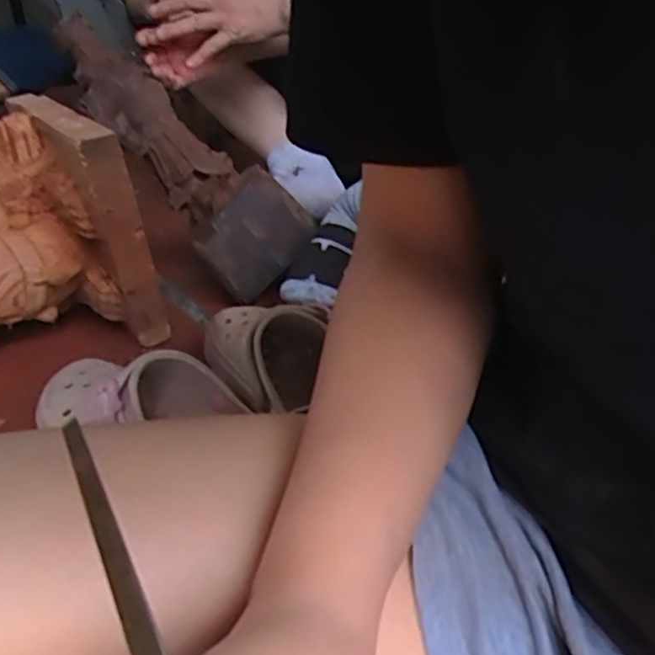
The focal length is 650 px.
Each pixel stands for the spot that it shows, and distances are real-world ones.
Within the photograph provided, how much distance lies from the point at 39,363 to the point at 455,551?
55.3cm

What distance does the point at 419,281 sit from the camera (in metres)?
0.311

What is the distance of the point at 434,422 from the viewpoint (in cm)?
27.4

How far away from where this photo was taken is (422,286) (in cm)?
31.0

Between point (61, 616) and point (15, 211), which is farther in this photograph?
point (15, 211)

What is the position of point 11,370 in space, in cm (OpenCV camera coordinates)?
(-33.2, 4.5, 67.5)

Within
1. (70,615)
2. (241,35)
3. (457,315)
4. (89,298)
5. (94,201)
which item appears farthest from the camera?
(241,35)

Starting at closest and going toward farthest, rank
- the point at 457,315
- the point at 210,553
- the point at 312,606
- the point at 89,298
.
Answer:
the point at 312,606
the point at 210,553
the point at 457,315
the point at 89,298

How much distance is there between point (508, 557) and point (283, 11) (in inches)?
28.47

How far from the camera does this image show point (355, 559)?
0.207 m

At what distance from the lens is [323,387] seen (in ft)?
0.983

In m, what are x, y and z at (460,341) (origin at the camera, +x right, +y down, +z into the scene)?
(0.062, 0.006, 0.301)

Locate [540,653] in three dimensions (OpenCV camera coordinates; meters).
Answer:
(0.088, 0.134, 0.265)

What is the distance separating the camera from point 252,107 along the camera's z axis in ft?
3.469

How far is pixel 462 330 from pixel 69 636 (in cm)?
20.0

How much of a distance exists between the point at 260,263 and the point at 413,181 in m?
0.495

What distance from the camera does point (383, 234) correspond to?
0.322 meters

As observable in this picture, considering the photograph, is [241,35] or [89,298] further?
[241,35]

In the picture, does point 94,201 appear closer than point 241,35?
Yes

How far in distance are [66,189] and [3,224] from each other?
7.1cm

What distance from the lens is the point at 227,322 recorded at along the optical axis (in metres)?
0.655

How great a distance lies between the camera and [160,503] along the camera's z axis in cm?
24.5

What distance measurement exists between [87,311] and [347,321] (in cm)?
49.7
